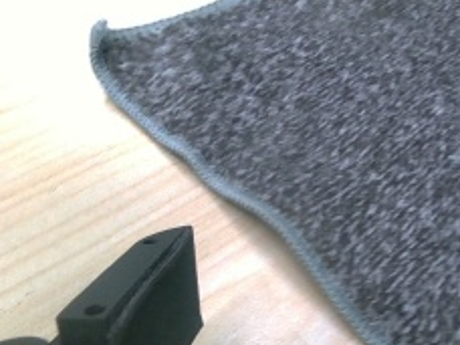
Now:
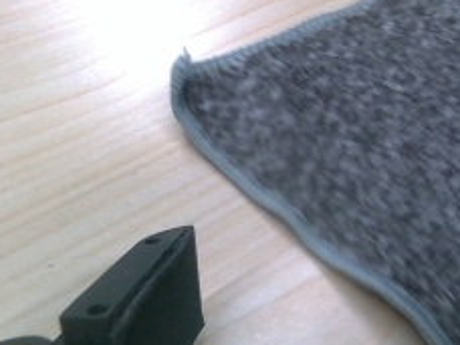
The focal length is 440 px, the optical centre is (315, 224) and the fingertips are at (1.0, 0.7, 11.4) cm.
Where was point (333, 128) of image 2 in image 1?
[238, 85]
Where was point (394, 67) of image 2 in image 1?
[300, 36]
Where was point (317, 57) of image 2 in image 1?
[231, 27]
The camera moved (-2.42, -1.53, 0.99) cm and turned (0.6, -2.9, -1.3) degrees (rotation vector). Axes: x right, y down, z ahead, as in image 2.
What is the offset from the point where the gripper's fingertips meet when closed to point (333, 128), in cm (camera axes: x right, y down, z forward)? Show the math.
Match in image 1: (238, 85)
Lens distortion: small
Corrected for the turn = (238, 85) rotated by (-0.6, 2.9, 1.3) degrees = (264, 90)
Shift in x = 264 - 333 = -69 px
Pixels from centre = 264 - 315 = -51 px
Depth = (focal length * move right - pixels from centre * move ahead) / shift = (440 * (-2.42) - (-51) * 0.99) / (-69) = (-1064.8 - (-50.49)) / (-69) = -1014.31 / (-69) = 14.7 cm
Right of the camera = (x - centre x) * depth / focal length = (333 - 315) * 14.7 / 440 = 0.6 cm
Down from the camera = (y - centre y) * depth / focal length = (128 - 224) * 14.7 / 440 = -3.2 cm
From the fingertips = (right, down, depth) - fingertips = (0.6, -3.2, 14.7) - (1.0, 0.7, 11.4) = (-0.4, -3.9, 3.3) cm
Is that point where the fingertips would close? no
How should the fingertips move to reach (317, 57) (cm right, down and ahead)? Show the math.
Match in image 1: (231, 27)
Lens distortion: small
Corrected for the turn = (231, 27) rotated by (-0.6, 2.9, 1.3) degrees = (259, 32)
Shift in x = 259 - 317 = -58 px
Pixels from centre = 259 - 315 = -56 px
Depth = (focal length * move right - pixels from centre * move ahead) / shift = (440 * (-2.42) - (-56) * 0.99) / (-58) = (-1064.8 - (-55.44)) / (-58) = -1009.36 / (-58) = 17.4 cm
Right of the camera = (x - centre x) * depth / focal length = (317 - 315) * 17.4 / 440 = 0.1 cm
Down from the camera = (y - centre y) * depth / focal length = (57 - 224) * 17.4 / 440 = -6.6 cm
From the fingertips = (right, down, depth) - fingertips = (0.1, -6.6, 17.4) - (1.0, 0.7, 11.4) = (-0.9, -7.3, 6.0) cm
Is that point where the fingertips would close? no
